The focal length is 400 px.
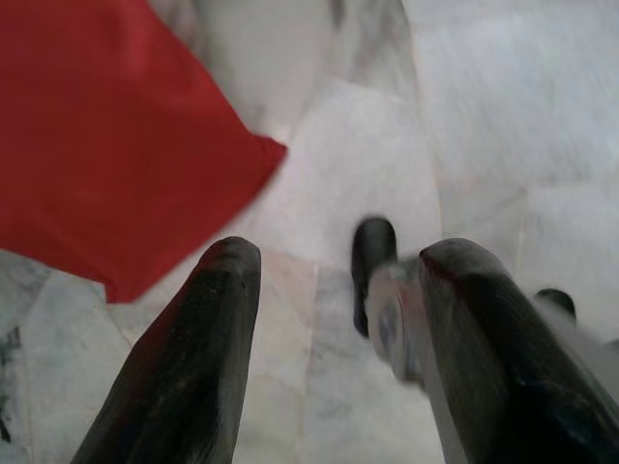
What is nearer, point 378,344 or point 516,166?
point 378,344

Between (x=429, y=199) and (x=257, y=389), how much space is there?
1.372 feet

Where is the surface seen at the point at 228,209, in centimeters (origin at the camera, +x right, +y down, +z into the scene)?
(-12.7, -3.4, 59.5)

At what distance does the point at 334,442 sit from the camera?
0.646 metres

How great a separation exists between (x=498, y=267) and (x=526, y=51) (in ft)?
2.163

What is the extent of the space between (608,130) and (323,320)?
53.4 centimetres

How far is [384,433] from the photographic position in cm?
64.1

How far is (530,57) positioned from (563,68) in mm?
53

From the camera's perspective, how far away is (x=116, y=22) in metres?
0.356

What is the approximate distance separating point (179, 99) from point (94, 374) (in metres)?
0.521

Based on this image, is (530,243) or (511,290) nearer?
(511,290)

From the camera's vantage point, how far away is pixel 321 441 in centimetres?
64.7

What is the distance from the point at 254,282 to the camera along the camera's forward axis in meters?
0.091

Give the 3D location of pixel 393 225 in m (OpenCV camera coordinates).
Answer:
(0.129, -0.009, 0.617)

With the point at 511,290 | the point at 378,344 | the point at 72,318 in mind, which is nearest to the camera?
the point at 511,290

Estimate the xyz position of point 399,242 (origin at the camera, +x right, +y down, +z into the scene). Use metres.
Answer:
(0.140, 0.017, 0.619)

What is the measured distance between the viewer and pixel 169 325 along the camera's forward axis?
0.207ft

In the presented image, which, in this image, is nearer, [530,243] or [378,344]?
[378,344]

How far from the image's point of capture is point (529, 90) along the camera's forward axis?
1.959 feet

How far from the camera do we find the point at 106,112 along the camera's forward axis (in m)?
0.379

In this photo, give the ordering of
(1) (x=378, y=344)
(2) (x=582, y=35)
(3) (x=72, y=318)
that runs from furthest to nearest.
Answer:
(3) (x=72, y=318) → (2) (x=582, y=35) → (1) (x=378, y=344)

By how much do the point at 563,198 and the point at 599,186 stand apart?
0.057 meters

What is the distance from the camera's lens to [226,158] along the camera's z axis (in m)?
0.522
